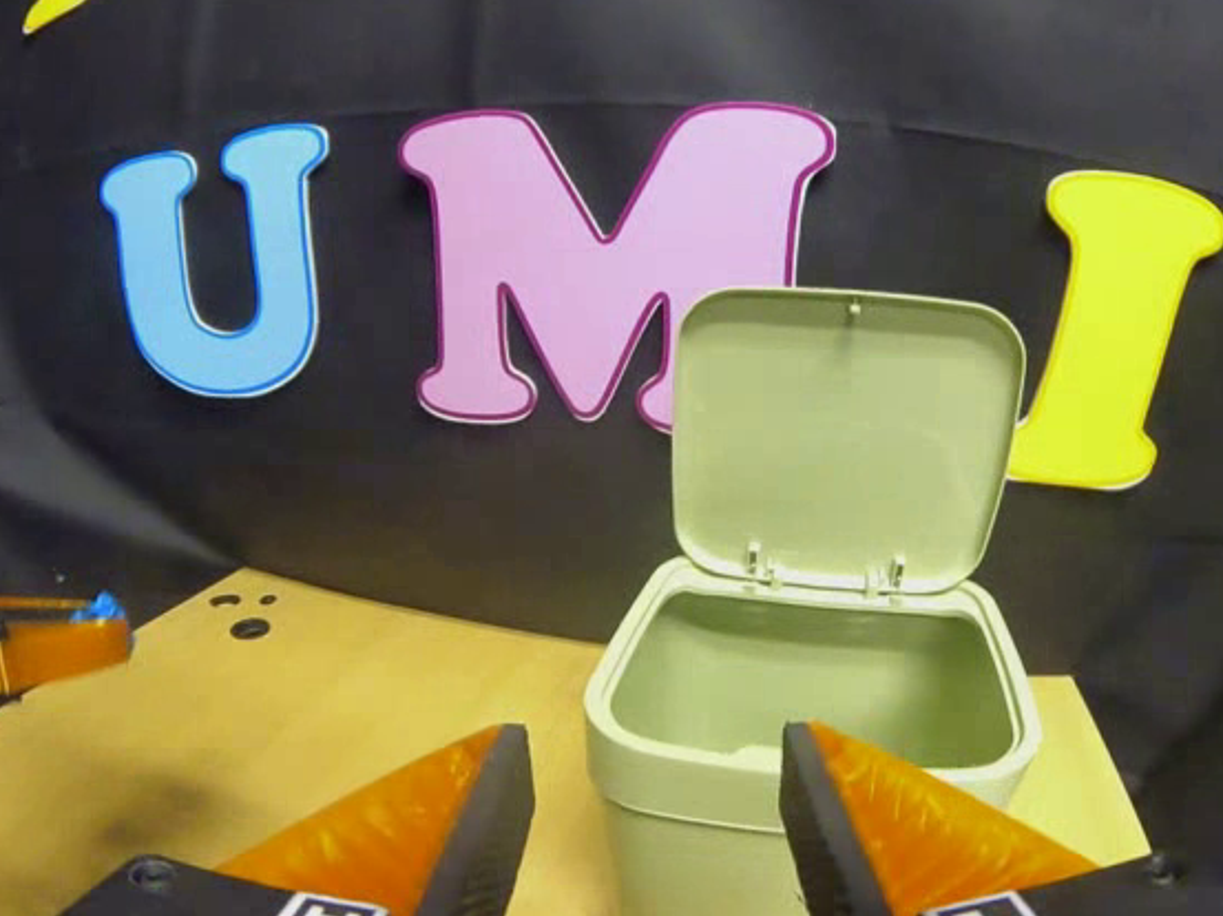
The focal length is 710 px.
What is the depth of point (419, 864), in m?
0.088
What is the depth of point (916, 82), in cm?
43.2
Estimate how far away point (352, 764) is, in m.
0.535
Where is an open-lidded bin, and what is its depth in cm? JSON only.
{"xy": [819, 618], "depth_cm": 41.8}
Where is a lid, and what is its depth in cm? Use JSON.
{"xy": [848, 386], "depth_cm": 36.5}
